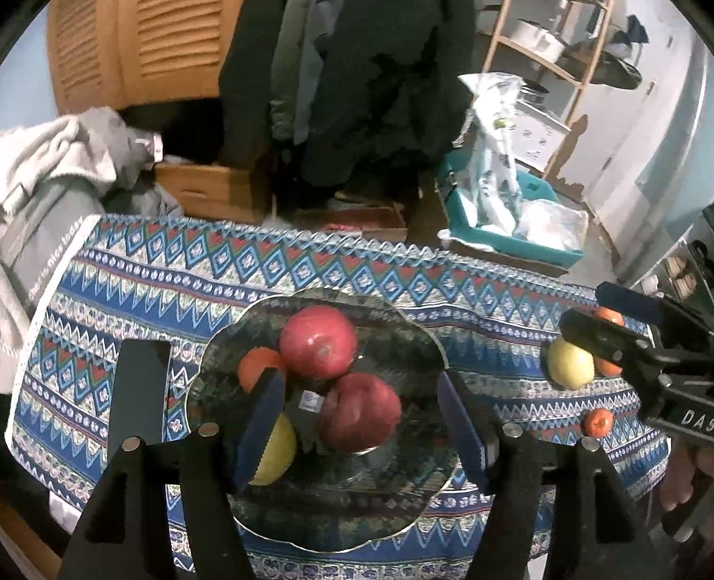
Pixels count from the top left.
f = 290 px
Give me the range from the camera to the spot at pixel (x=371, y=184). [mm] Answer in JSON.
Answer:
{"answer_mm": 789}
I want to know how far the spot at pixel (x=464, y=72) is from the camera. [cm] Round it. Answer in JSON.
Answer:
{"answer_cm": 40}
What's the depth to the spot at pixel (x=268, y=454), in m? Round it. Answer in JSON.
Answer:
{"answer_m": 0.19}
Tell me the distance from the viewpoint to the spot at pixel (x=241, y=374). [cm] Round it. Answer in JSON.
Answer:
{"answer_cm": 24}
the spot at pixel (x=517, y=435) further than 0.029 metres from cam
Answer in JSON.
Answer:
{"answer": true}
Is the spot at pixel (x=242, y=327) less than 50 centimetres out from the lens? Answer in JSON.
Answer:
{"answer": true}
